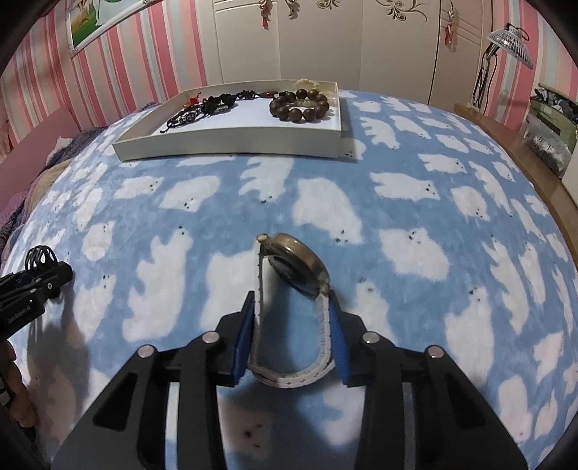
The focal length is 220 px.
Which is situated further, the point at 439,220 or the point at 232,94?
the point at 232,94

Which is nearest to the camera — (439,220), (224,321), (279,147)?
(224,321)

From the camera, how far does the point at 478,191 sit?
193 mm

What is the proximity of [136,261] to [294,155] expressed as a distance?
19.0cm

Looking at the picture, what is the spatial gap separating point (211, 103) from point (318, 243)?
32.5 centimetres

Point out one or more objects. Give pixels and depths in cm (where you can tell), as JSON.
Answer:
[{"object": "shallow white rectangular tray", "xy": [231, 139], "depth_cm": 22.2}, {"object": "tangled black cord bracelets", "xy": [202, 109]}, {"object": "black looped knot-shaped stand", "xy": [40, 257]}, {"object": "brown wooden bead bracelet", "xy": [299, 105]}, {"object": "blue fleece bear-print blanket", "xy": [361, 203], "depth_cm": 18.3}]

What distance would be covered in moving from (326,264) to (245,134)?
161 millimetres

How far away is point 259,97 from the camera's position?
1.210 ft

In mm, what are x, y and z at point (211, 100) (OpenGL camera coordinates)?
(-148, 257, -343)

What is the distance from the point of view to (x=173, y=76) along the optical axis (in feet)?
4.313

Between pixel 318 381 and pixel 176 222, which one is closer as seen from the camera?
pixel 318 381

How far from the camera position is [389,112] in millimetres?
321

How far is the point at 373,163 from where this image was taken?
0.220m

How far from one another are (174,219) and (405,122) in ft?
1.190

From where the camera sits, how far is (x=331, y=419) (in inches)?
3.41

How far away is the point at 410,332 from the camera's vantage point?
0.373ft

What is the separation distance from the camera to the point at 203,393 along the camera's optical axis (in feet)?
0.163

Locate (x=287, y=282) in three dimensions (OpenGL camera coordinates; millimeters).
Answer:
(-1, -28, -137)
